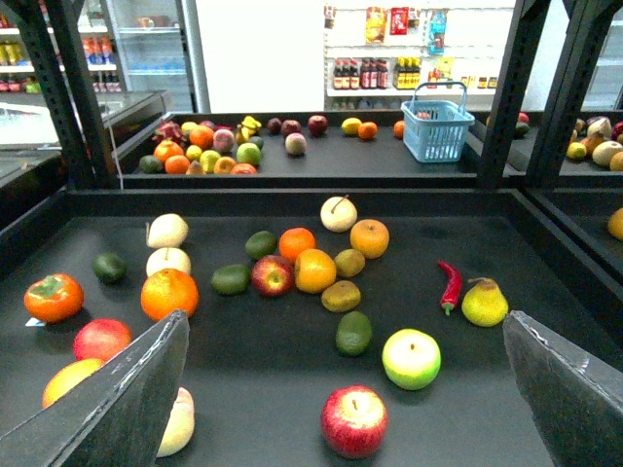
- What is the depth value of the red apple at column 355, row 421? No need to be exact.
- Approximately 45 cm
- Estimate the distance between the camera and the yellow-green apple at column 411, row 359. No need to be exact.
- Approximately 54 cm
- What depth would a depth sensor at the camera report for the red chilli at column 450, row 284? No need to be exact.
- Approximately 75 cm
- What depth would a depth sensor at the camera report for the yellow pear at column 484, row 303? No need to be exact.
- Approximately 65 cm
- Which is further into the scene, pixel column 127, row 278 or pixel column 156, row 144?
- Pixel column 156, row 144
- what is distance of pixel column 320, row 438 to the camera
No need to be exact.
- Approximately 50 cm
